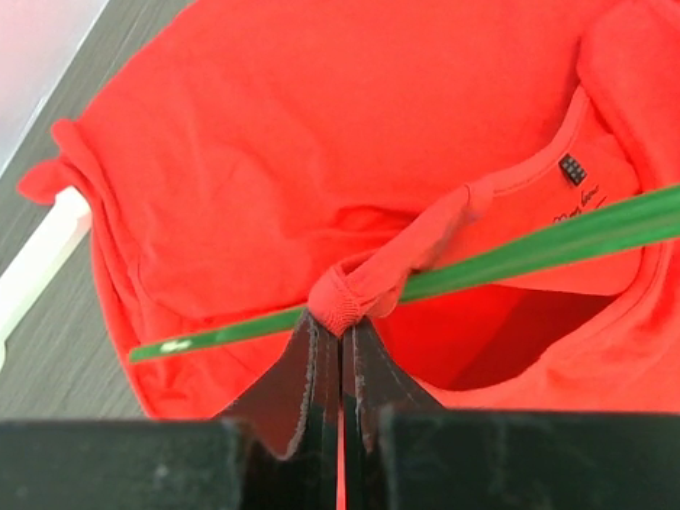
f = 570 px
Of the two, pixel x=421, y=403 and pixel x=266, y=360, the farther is pixel x=266, y=360.
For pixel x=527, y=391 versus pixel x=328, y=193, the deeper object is pixel x=328, y=193.
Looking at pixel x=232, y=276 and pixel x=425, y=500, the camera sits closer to pixel x=425, y=500.
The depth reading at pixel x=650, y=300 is 32.0 centimeters.
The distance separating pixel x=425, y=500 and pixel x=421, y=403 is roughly 5.5 centimeters.
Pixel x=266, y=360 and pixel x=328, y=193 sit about 13.5 centimeters from each other.
